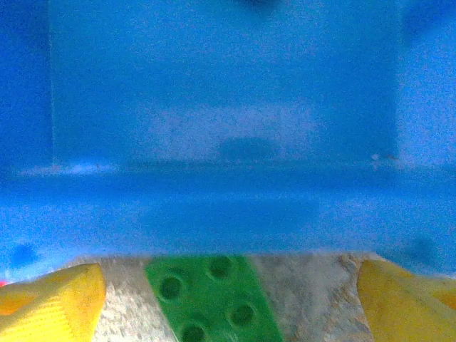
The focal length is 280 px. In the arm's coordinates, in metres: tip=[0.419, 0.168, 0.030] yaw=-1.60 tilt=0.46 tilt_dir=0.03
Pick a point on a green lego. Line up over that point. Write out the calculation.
Green lego: pixel (210, 299)
Spot straight below the gripper: (232, 267)
Offset right in the picture ≈ -0.009 m
Offset up in the picture ≈ -0.012 m
Picture right, in the arm's axes = (cos(yaw), sin(yaw)) = (cos(-1.60), sin(-1.60)) = (-0.029, -1.000)
Picture up, in the arm's axes = (-sin(yaw), cos(yaw)) = (1.000, -0.029)
Move = offset right × picture right + offset up × picture up = -0.009 × (-0.029, -1.000) + (-0.012) × (1.000, -0.029) = (-0.012, 0.009) m
Goal = tip + move = (0.419, 0.168) + (-0.012, 0.009) = (0.407, 0.177) m
Length of the move = √((-0.012)² + 0.009²) = 0.015 m
Already lined up (within 0.02 m)? 0.015 < 0.02, so yes
